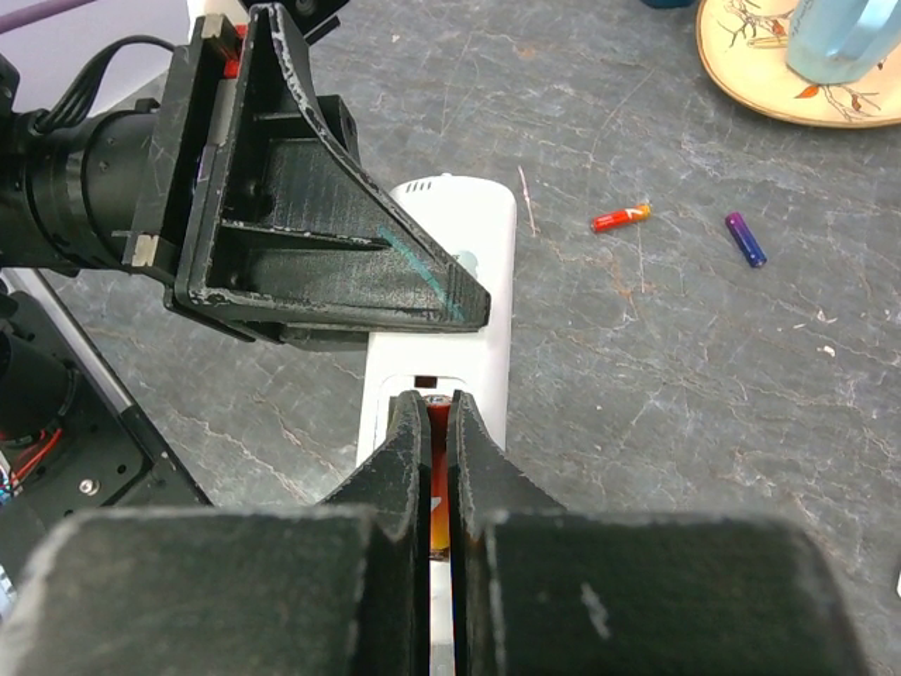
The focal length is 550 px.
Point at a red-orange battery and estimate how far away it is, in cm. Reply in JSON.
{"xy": [617, 218], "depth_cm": 40.3}
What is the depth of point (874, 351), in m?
0.352
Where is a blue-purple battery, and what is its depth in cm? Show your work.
Pixel: (736, 224)
Opposite edges: (730, 214), (760, 265)
Size in the image = sqrt((760 - 730)^2 + (265 - 214)^2) = 59 px
Physical size ≈ 4.4 cm
Distance from the camera = focal length * physical size / size in the image = 550 * 4.4 / 59 = 41.0 cm
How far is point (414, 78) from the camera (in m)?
0.497
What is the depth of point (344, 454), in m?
0.356
